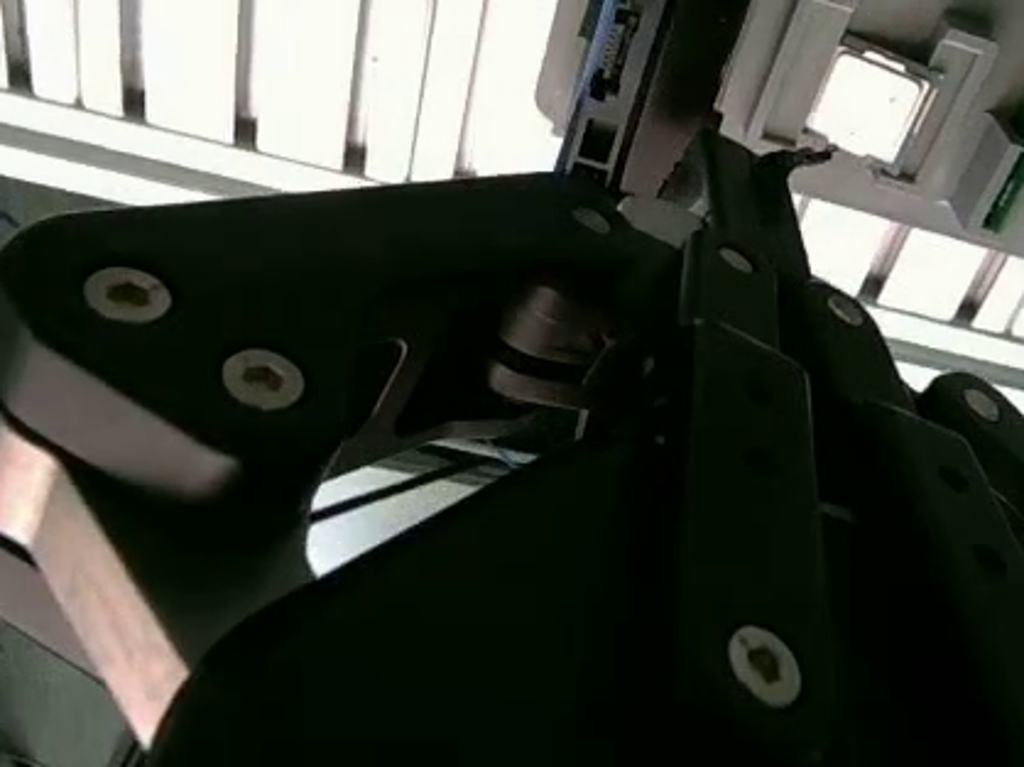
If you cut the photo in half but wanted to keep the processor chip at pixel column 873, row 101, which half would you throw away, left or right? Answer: Left.
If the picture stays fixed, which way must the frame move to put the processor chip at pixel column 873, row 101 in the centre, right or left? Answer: Right.
